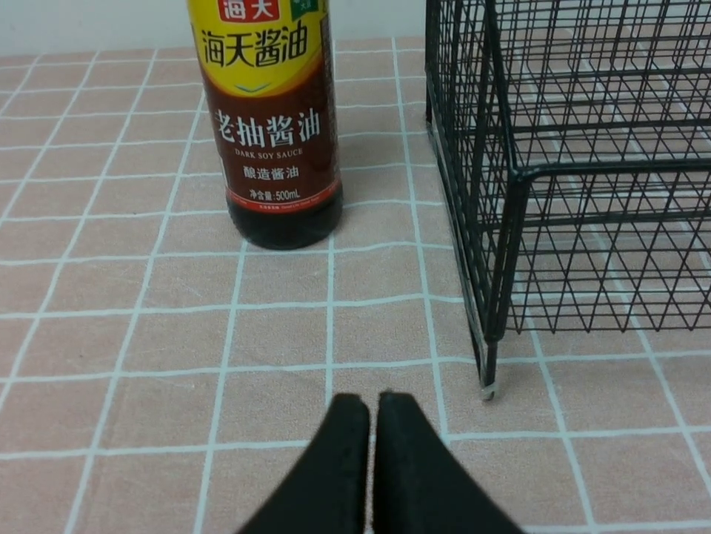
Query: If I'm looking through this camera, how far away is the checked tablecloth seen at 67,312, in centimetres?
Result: Approximately 34cm.
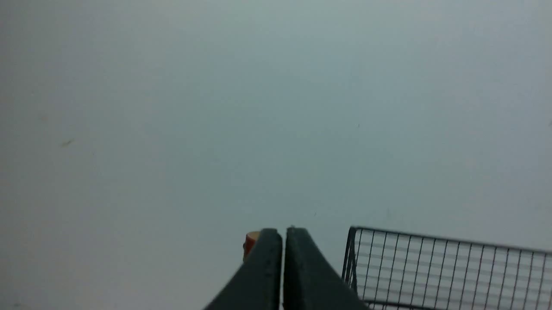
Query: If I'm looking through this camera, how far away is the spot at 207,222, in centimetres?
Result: Approximately 58cm.
